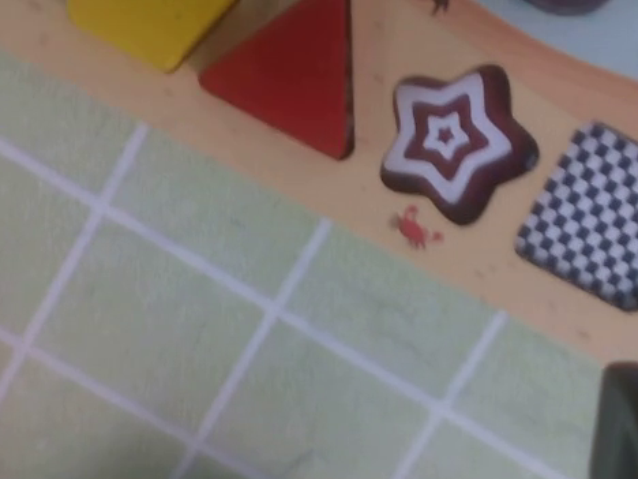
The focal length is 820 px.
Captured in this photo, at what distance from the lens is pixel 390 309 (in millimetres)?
204

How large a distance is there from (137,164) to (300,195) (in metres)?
0.041

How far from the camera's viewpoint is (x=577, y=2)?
0.181 metres

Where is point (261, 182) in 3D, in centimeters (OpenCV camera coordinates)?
(-1.4, -1.4, 20.2)

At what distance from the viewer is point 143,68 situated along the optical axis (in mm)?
198

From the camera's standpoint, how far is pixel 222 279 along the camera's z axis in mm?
206

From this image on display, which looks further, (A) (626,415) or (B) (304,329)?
(B) (304,329)

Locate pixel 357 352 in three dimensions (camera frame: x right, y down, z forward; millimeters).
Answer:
(10, 29, 207)

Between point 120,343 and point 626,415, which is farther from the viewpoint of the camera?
point 120,343

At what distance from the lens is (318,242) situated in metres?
0.203

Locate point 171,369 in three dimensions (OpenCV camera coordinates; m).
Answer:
(-0.038, 0.033, 0.212)

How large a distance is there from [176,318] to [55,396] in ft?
0.126

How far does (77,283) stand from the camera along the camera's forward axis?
20.8 cm

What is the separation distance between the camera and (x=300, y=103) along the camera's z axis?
19.0cm

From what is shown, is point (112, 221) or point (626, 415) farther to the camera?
point (112, 221)

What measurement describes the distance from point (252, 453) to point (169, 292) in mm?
48

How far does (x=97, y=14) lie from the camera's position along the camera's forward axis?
189 millimetres

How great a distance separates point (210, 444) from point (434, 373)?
61 mm

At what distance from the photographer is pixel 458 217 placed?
198 mm
